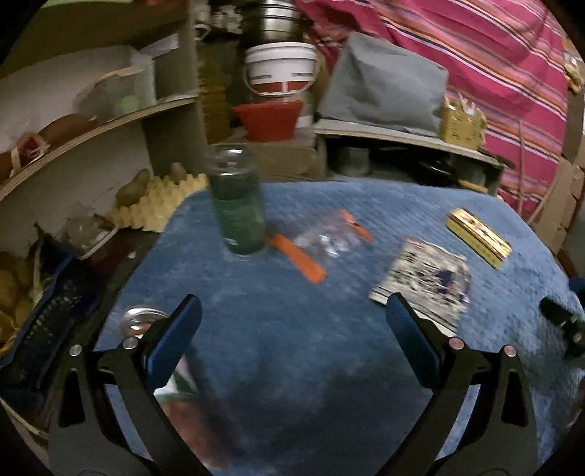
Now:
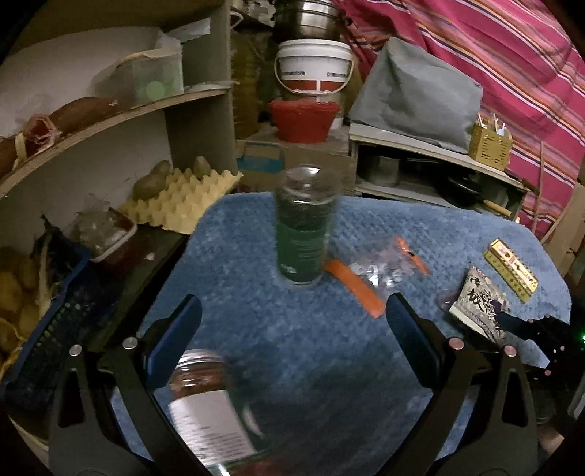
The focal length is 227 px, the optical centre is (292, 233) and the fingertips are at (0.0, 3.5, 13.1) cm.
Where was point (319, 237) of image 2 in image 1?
[245, 205]
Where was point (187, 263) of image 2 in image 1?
[155, 249]
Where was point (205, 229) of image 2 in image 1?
[172, 221]
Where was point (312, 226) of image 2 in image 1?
[237, 196]
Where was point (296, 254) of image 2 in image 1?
[229, 224]
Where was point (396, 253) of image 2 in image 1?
[341, 224]
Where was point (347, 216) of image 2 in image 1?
[295, 197]
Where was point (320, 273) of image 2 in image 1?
[264, 246]
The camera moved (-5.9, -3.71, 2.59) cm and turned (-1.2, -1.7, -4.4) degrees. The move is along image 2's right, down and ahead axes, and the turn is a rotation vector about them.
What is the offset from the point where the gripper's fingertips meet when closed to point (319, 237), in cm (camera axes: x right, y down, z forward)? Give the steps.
In image 1: (245, 205)
Lens distortion: small
Corrected for the turn = (245, 205) rotated by (1.2, 1.7, 4.4) degrees = (254, 197)
Disparity in x = 254 - 319 = -65 px
Pixels from centre = 254 - 292 = -38 px
Depth = (focal length * move right - pixels from centre * move ahead) / disparity = (227 * (-5.9) - (-38) * 2.59) / (-65) = (-1339.3 - (-98.42)) / (-65) = -1240.88 / (-65) = 19.1 cm
Right of the camera = (x - centre x) * depth / focal length = (319 - 292) * 19.1 / 227 = 2.3 cm
Down from the camera = (y - centre y) * depth / focal length = (237 - 233) * 19.1 / 227 = 0.3 cm
Offset = (right, down, depth) - fingertips = (2.3, 0.3, 19.1) - (0.0, 3.5, 13.1) = (2.3, -3.2, 6.0) cm
Between the fingers? no
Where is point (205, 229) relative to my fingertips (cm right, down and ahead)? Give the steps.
In image 1: (172, 221)
Lens distortion: too large to triangulate
Depth by eye: about 32.8 cm
Right of the camera: about -13.3 cm
Down from the camera: about -0.6 cm
Offset = (right, down, depth) - fingertips = (-13.3, -0.6, 32.8) - (0.0, 3.5, 13.1) = (-13.3, -4.1, 19.7) cm
Between the fingers? no
